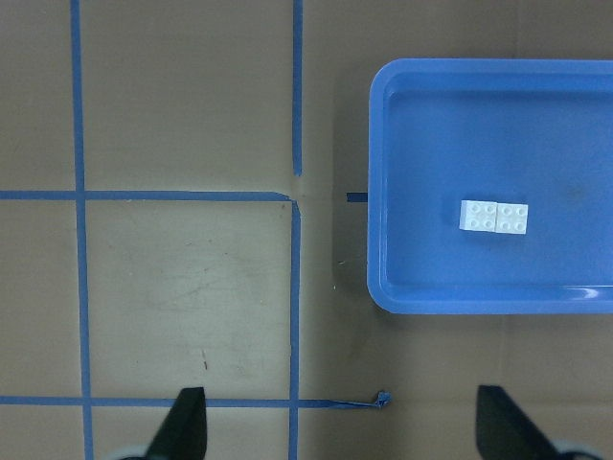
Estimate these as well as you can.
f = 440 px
The arm brings its fingertips to the tray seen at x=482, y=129 by translating the gripper 0.176 m to the right, 0.132 m up and 0.347 m forward.
